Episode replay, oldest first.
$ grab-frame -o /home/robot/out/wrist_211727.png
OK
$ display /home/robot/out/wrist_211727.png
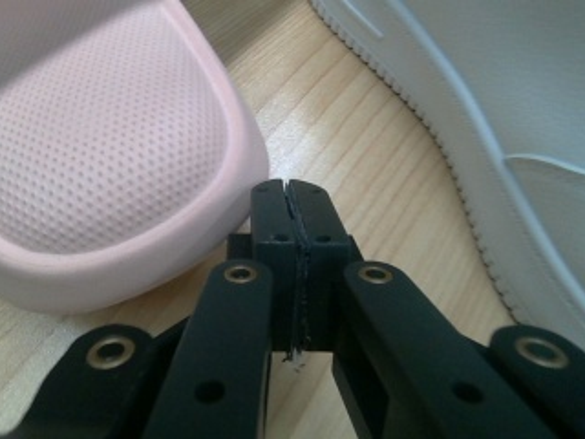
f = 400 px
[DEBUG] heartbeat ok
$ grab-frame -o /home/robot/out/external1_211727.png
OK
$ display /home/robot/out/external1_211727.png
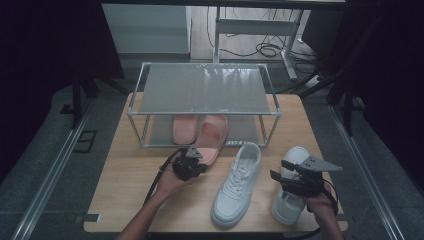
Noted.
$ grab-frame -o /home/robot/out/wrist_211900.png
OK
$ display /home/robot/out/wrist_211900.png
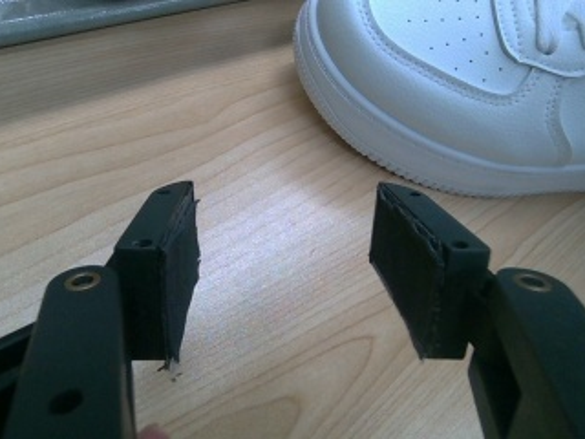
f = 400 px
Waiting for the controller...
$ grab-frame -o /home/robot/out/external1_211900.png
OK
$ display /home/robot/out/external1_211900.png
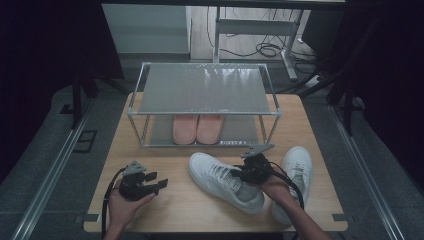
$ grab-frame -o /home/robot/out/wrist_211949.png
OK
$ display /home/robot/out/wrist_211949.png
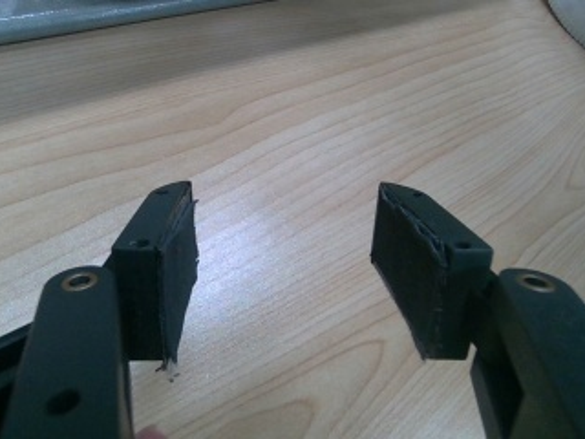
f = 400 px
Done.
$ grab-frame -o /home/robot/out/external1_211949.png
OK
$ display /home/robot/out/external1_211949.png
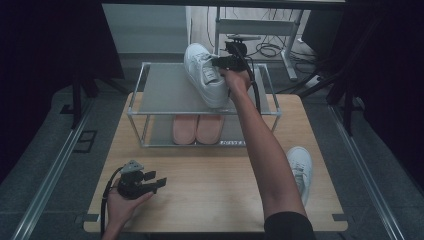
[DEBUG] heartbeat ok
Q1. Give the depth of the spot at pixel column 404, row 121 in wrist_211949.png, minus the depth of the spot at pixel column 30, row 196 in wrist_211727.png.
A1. 153 mm.

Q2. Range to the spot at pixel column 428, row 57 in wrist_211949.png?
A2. 284 mm.

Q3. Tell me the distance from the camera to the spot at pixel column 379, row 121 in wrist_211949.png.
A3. 230 mm.

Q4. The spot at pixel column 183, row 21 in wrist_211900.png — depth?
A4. 219 mm.

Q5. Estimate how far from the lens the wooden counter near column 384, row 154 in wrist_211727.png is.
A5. 164 mm.

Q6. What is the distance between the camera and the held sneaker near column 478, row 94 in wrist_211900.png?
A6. 180 mm.

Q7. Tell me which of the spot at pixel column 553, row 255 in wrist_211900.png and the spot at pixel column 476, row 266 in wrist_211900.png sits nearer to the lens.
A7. The spot at pixel column 476, row 266 in wrist_211900.png.

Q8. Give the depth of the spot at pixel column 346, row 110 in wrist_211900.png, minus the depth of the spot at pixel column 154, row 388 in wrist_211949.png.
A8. 67 mm.

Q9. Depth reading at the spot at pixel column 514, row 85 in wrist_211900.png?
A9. 183 mm.

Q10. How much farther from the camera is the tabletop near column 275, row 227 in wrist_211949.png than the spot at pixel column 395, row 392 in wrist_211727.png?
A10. 116 mm.

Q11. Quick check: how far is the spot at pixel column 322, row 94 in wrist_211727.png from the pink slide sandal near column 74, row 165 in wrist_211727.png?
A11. 111 mm.

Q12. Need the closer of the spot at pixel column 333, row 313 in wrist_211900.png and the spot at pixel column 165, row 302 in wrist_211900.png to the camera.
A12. The spot at pixel column 165, row 302 in wrist_211900.png.

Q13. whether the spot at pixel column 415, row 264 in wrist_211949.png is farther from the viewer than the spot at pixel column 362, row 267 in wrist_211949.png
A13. No.

